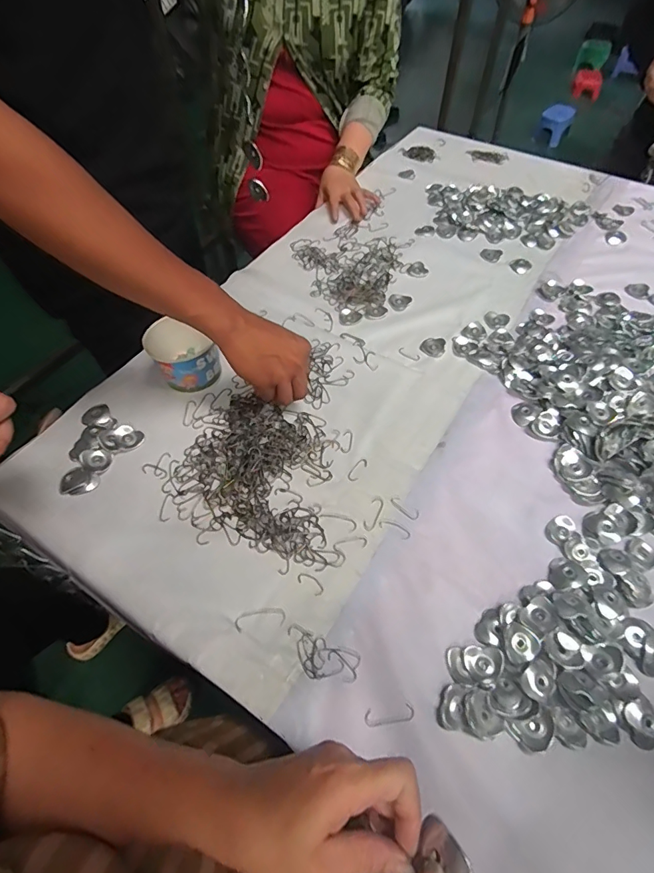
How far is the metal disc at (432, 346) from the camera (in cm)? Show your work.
Endpoints: (419, 347), (445, 347)
True span: about 3.9 cm
Span in the image = 445 - 419 = 26 px
Focal length: about 440 px
Distance from the camera = focal length * true span / span in the image = 440 * 3.9 / 26 = 66.0 cm
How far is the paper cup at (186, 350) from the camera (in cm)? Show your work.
Endpoints: (160, 319), (207, 388)
True span: about 11.5 cm
Span in the image = sqrt((207 - 160)^2 + (388 - 319)^2) = 83 px
Distance from the camera = focal length * true span / span in the image = 440 * 11.5 / 83 = 61.0 cm
